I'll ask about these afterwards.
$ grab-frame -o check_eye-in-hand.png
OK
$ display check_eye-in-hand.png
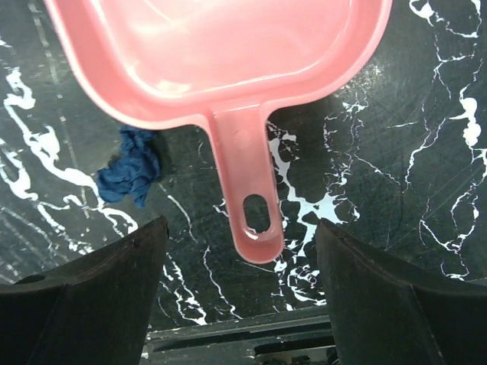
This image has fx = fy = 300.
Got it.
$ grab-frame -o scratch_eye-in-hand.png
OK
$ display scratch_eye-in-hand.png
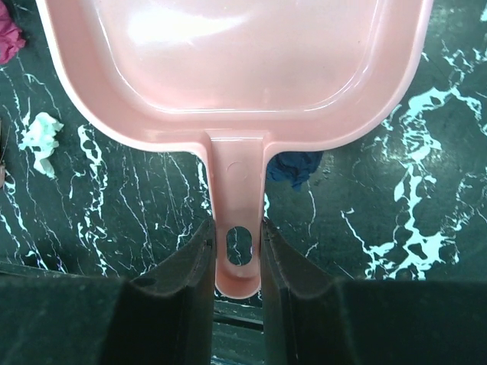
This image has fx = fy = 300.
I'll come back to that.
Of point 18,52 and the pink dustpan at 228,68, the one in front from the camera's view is the pink dustpan at 228,68.
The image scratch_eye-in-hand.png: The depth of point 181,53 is 13.7 centimeters.
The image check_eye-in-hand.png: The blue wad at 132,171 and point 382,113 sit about 14.5 centimeters from each other.
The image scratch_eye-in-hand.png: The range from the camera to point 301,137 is 12.5 centimeters.
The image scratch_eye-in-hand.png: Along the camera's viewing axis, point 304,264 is 8.8 centimeters out.
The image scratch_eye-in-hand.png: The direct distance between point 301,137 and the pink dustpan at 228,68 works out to 4.9 centimeters.
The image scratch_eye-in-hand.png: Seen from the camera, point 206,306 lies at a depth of 8.5 centimeters.
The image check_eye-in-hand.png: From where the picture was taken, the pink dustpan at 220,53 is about 15.4 centimeters away.
